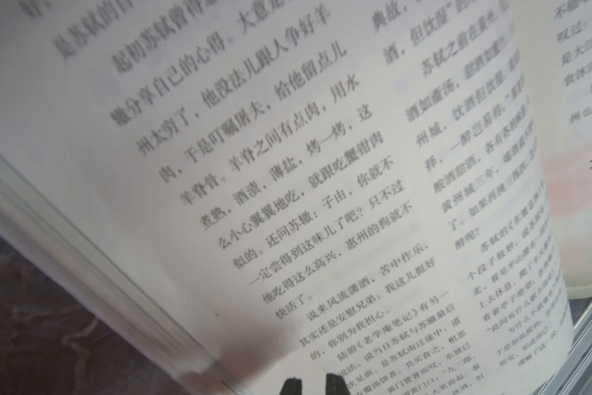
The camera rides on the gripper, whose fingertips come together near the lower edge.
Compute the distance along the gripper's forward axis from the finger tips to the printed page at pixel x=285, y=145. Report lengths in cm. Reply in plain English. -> Ignoring sideways offset, the printed page at pixel x=285, y=145 is ahead of the fingertips along the gripper's pointing direction by 2.2 cm.
